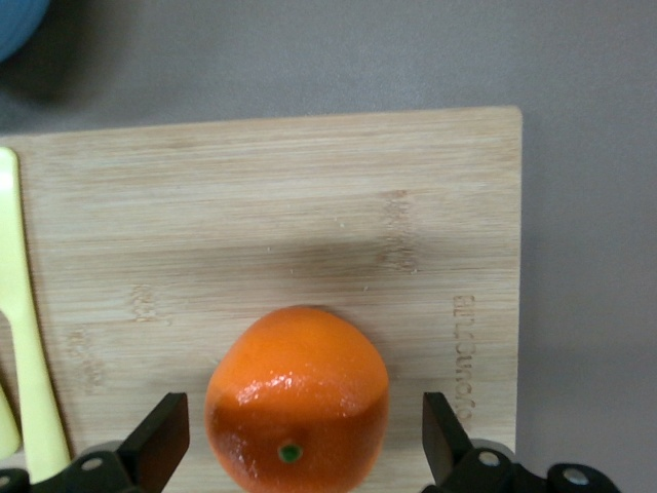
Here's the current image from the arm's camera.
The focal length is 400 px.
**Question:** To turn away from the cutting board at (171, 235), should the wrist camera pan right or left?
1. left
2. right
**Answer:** 2.

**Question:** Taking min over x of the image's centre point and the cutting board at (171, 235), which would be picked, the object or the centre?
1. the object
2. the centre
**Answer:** 1.

